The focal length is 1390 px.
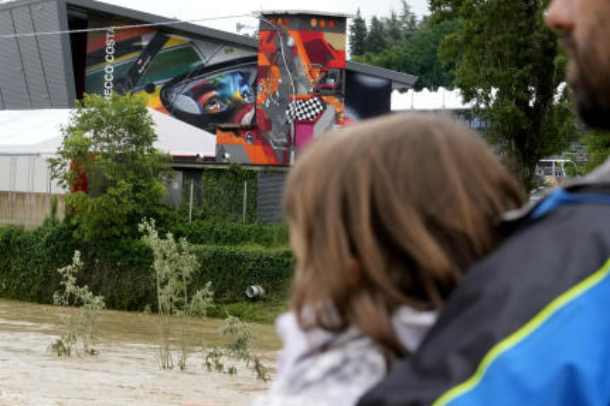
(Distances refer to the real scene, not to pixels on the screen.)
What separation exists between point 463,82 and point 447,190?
23.1 m

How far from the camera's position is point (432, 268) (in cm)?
113

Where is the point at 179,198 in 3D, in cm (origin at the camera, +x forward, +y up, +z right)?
(3016, 9, -273)

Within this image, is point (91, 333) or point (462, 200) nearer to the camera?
point (462, 200)

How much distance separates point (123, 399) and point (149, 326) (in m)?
10.0

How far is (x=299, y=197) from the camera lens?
120 cm

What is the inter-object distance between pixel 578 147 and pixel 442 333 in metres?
28.2

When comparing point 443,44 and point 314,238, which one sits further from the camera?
point 443,44

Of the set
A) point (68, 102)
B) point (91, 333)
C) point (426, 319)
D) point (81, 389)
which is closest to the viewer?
point (426, 319)

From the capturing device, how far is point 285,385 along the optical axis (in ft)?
3.81

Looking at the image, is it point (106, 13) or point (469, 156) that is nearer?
point (469, 156)

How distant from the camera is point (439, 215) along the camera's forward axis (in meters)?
1.15

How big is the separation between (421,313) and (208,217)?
95.7 feet

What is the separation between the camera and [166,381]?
679 inches

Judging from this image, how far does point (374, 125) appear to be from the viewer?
120cm

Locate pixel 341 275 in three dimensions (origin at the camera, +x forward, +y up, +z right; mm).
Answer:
(1143, -59, 30)

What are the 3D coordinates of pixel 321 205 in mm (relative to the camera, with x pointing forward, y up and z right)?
(1174, -2, 14)

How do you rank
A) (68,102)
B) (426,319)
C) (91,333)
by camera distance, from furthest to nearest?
(68,102), (91,333), (426,319)

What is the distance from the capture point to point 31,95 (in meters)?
48.8

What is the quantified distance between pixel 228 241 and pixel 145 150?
102 inches

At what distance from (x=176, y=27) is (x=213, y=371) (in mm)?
33258

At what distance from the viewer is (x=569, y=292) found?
3.17ft

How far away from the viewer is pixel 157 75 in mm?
50930
